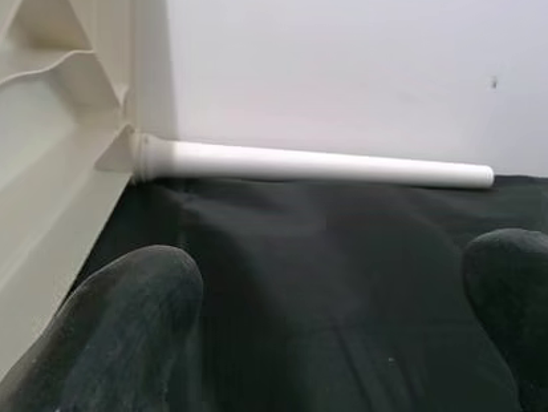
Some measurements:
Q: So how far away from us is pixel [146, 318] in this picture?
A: roughly 0.075 metres
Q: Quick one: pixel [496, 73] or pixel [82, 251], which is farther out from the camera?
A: pixel [496, 73]
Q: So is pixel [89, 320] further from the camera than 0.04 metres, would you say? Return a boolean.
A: true
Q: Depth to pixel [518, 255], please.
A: roughly 0.086 metres
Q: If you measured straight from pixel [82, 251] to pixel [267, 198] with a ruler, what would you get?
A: roughly 0.199 metres
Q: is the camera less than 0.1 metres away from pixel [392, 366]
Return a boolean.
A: false
